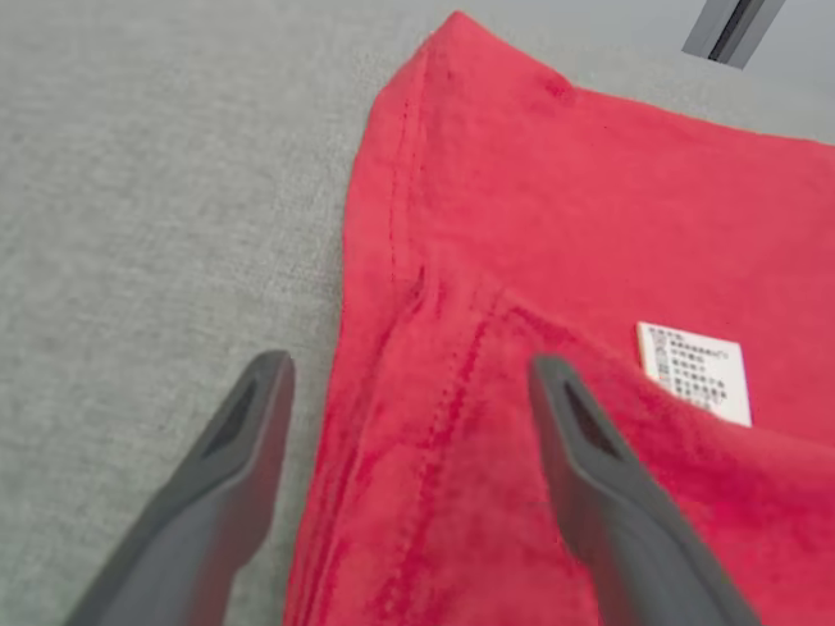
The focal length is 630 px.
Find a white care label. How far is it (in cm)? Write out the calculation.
Position in the image: (693, 362)
Opposite edges: (641, 361), (745, 385)
Size in the image = √((745 - 641)² + (385 - 361)²) = 107 px
Physical size ≈ 2.8 cm
Distance from the camera = focal length × physical size / size in the image = 630 × 2.8 / 107 = 16.5 cm
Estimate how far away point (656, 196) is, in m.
0.210
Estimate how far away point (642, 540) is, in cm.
7.1
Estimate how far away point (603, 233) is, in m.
0.190
